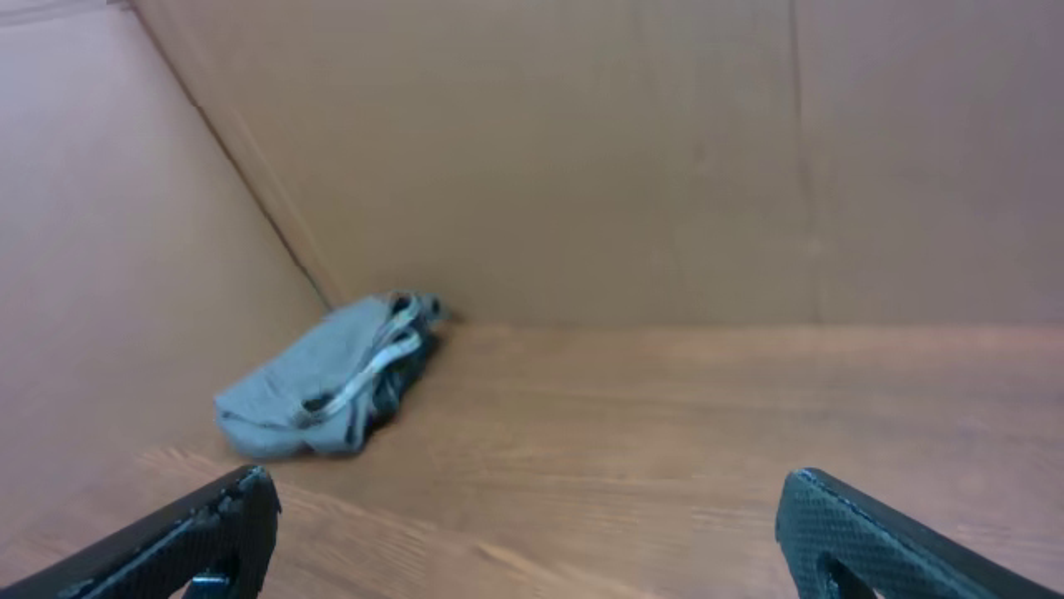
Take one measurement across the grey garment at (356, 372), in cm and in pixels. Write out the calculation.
Real span ≈ 32.7 cm
Edges: (247, 453), (440, 311)
Span in the image = √((440 − 247)² + (453 − 311)²) = 240 px
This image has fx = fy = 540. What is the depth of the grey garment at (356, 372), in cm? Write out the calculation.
Depth = focal length × real span / span in the image = 540 × 32.7 / 240 = 73.6 cm
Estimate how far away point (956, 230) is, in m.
0.507
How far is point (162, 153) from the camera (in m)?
0.889
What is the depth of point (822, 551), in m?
0.082
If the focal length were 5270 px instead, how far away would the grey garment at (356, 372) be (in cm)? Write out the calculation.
Depth = focal length × real span / span in the image = 5270 × 32.7 / 240 = 718.0 cm
